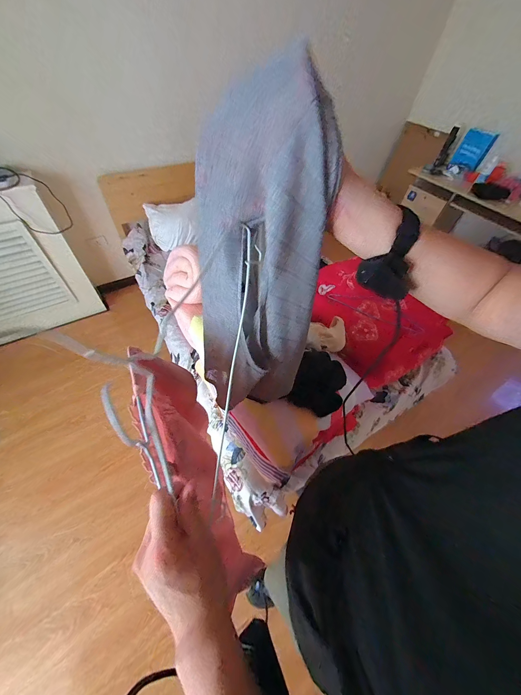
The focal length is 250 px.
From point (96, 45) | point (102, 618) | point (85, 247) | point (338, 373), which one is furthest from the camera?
point (85, 247)

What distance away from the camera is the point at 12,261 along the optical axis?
1454 millimetres

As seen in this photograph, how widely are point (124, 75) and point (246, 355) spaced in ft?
5.831

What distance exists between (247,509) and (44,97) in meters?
2.210

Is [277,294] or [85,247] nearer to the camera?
[277,294]

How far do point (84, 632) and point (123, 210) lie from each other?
2.213 metres

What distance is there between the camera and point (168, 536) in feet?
0.739

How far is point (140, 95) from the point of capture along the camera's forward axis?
1.368m

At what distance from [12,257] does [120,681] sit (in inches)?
80.55

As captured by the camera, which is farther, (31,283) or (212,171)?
(31,283)

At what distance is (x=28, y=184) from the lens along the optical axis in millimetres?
1280

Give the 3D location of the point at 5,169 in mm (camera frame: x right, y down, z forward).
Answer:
(-1259, -877, 1246)

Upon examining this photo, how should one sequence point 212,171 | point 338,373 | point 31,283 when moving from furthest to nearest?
point 31,283, point 338,373, point 212,171

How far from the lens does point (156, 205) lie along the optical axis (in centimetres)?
167.1

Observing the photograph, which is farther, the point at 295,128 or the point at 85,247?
the point at 85,247

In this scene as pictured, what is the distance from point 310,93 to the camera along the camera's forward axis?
0.213 metres

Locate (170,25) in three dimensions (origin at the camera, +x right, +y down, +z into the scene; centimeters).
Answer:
(-41.2, -147.3, 115.5)

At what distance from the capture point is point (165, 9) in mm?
1129

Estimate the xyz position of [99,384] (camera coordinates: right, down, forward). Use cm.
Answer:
(-99.9, 23.0, 156.9)

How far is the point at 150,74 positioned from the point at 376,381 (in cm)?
190.6

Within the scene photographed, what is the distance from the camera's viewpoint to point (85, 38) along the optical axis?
119.3 cm

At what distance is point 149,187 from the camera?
165.3 centimetres

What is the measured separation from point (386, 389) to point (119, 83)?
6.751 feet
